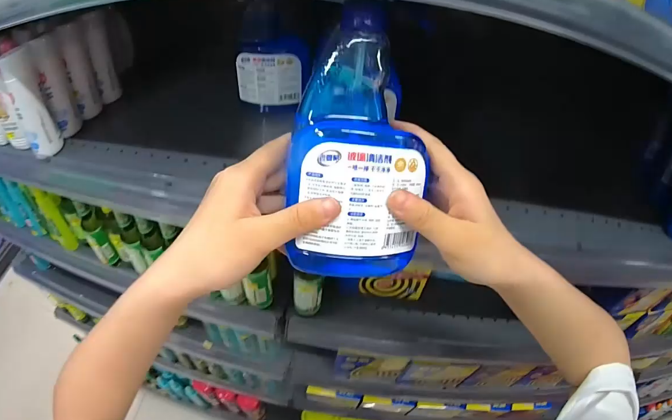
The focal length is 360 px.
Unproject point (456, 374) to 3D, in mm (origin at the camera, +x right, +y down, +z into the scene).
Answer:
(234, 310, 590)

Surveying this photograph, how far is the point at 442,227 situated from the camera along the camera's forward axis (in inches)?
8.50

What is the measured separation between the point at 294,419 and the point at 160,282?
107.2 cm

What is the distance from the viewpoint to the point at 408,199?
8.58 inches

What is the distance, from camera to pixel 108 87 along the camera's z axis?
0.440 m

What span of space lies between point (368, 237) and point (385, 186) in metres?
0.034

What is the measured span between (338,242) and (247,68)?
0.287 metres

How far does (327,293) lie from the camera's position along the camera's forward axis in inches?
21.03

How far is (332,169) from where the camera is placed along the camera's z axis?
214 millimetres

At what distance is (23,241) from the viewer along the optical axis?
0.691 meters

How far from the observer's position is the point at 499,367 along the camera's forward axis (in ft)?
1.846

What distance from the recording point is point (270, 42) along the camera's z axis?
1.344 ft

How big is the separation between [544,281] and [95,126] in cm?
57.4

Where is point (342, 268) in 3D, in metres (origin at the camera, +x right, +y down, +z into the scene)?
(0.005, 0.041, 0.242)

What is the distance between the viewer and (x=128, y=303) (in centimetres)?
20.2

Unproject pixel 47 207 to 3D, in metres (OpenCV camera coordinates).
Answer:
(-0.491, 0.006, 0.461)
